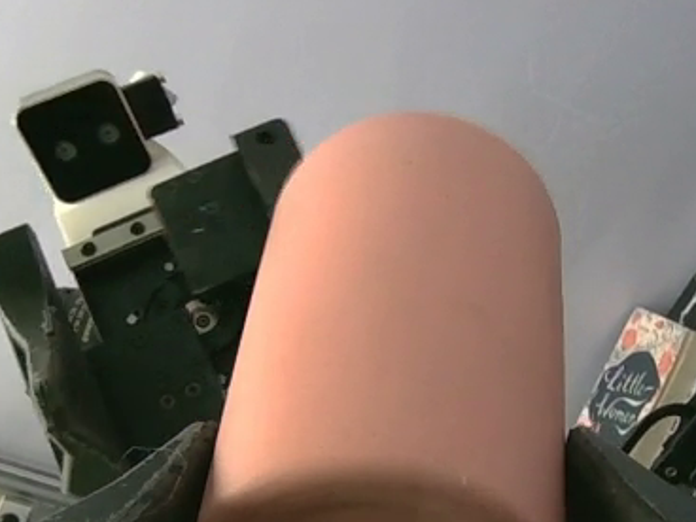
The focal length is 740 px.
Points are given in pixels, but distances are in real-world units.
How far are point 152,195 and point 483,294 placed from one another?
193 millimetres

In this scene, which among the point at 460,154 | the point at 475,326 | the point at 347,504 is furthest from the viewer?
the point at 460,154

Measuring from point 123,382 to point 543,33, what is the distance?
1.916ft

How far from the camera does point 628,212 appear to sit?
0.777m

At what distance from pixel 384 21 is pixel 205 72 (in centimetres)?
17.5

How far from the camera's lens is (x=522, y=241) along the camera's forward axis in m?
0.149

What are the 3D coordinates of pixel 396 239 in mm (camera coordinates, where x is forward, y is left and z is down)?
(140, -9, -4)

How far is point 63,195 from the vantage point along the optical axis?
1.024ft

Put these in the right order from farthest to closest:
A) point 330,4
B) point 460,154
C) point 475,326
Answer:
point 330,4, point 460,154, point 475,326

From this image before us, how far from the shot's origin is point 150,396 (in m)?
0.263

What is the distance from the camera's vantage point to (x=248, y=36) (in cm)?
71.5

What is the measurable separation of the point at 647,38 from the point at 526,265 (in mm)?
662

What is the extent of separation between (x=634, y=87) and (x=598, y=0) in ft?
0.300

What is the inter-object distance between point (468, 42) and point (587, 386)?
415 mm

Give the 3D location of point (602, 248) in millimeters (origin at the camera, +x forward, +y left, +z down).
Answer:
(792, -276, -13)

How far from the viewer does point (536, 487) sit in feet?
0.365

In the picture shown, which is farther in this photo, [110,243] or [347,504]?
[110,243]

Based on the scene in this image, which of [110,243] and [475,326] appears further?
[110,243]

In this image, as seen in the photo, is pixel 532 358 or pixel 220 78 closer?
pixel 532 358

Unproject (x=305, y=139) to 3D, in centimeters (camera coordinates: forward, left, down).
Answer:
(74.9, 4.1, -11.8)

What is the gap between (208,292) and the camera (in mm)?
280

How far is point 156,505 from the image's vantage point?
9.8 cm

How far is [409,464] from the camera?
0.105m
